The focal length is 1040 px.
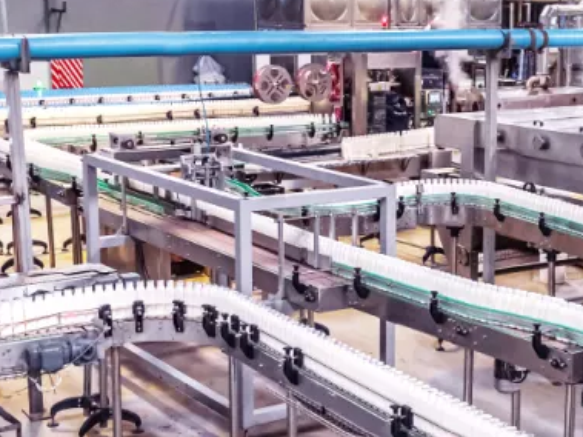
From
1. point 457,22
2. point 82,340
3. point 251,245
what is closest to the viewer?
point 82,340

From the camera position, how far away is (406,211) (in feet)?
15.3

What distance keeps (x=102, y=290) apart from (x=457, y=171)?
2.74 metres

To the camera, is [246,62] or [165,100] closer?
[165,100]

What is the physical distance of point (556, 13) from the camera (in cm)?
777

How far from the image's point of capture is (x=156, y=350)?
235 inches

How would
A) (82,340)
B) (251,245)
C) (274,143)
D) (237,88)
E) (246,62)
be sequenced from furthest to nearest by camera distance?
(246,62), (237,88), (274,143), (251,245), (82,340)

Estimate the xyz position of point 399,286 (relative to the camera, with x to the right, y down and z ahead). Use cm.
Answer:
(35, 22, 337)

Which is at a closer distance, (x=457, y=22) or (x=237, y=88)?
(x=237, y=88)

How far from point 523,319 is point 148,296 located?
117 centimetres

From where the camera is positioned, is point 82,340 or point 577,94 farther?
point 577,94

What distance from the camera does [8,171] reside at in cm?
546

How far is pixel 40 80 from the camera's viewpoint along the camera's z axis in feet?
33.5

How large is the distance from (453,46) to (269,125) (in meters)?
2.17

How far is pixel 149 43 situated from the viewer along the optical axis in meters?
3.91

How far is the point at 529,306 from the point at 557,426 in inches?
75.3

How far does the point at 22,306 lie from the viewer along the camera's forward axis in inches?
124

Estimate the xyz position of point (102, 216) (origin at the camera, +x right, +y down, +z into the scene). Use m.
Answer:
(-0.86, -0.01, 4.78)

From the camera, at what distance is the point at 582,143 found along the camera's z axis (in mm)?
4808

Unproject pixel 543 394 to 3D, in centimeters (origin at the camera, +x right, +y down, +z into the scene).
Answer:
(125, 87, 511)

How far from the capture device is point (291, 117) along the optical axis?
6985 mm

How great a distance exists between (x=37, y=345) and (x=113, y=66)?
940cm

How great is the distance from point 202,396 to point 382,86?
3.62 meters
